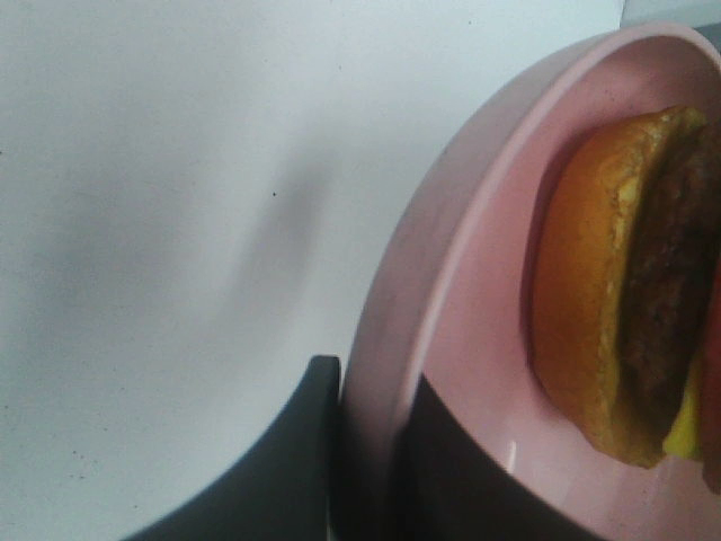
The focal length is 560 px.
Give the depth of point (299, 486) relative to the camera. 7.1 cm.
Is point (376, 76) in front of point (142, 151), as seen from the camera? No.
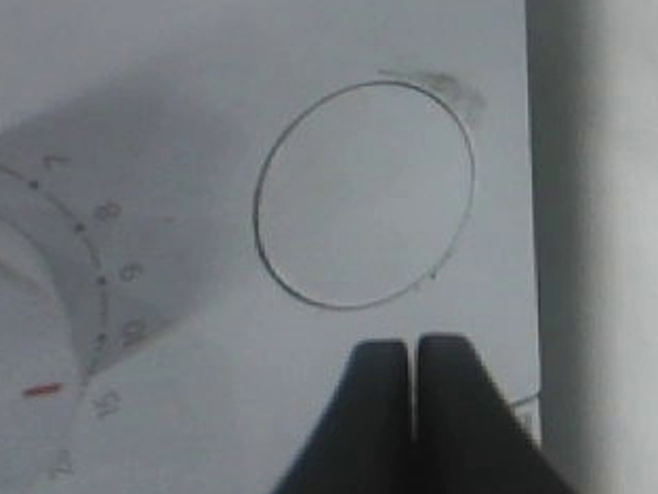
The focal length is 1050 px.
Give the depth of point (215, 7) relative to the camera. 13.0 cm.
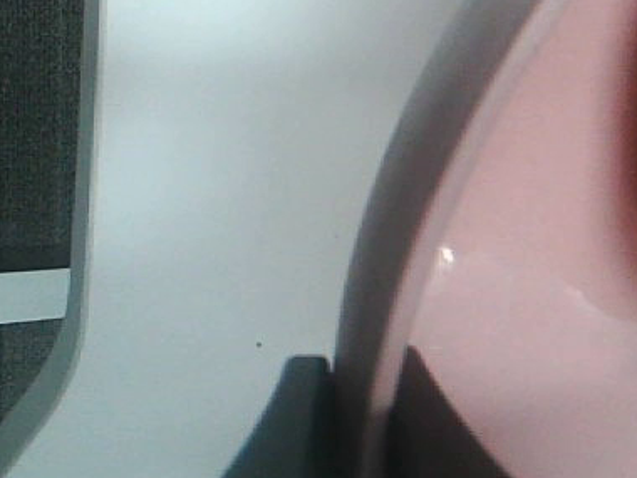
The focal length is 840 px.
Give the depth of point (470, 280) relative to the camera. 12.2 cm.
